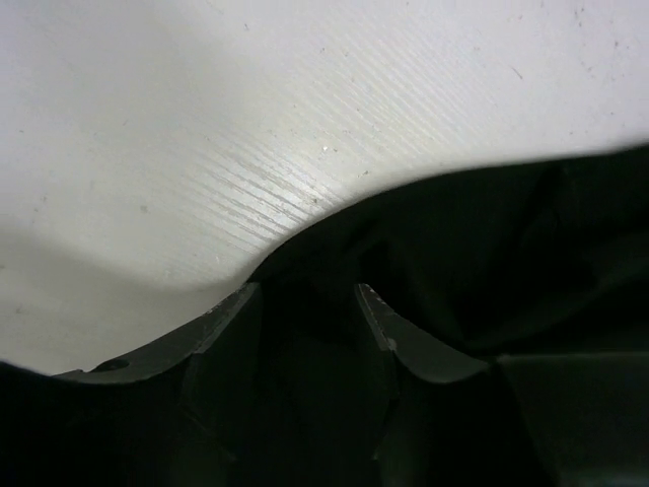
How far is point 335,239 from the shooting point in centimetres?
16.7

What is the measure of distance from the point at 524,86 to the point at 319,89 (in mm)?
129

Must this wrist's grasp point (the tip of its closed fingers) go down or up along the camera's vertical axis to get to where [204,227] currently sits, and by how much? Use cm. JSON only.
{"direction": "up", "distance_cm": 2.5}

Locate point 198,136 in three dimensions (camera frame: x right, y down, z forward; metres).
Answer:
(-0.044, -0.042, 0.146)

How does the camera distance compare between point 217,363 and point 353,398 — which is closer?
point 217,363

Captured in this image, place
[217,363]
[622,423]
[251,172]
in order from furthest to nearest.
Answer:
[251,172] → [217,363] → [622,423]

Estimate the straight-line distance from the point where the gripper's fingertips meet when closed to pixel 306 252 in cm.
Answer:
2.0

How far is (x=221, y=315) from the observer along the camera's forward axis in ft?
0.366

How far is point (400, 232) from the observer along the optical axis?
18.0 centimetres

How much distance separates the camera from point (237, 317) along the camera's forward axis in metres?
0.119

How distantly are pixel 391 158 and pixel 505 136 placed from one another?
78 mm

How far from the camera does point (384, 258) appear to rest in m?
0.176

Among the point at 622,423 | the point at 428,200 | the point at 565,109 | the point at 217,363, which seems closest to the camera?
the point at 622,423

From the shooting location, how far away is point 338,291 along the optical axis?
0.167 m

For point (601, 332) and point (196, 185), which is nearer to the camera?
point (196, 185)

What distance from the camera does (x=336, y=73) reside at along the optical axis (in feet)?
0.553

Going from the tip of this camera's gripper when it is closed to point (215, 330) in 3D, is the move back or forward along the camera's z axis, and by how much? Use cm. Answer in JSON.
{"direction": "back", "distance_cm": 4.9}

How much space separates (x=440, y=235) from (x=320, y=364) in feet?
0.276

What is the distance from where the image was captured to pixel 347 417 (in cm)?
16.8

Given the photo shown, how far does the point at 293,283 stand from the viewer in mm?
161

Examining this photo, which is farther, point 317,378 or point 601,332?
point 601,332

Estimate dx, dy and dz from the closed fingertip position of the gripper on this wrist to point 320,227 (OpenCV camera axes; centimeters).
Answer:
(0.6, -2.6, 1.8)

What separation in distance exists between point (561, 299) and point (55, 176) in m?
0.247

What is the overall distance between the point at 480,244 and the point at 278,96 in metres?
0.123

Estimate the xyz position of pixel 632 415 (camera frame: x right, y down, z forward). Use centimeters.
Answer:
(2.5, 1.3, 3.0)

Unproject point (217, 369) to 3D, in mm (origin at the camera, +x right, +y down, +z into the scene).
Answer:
(-25, 30, 99)

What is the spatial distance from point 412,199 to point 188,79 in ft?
0.354
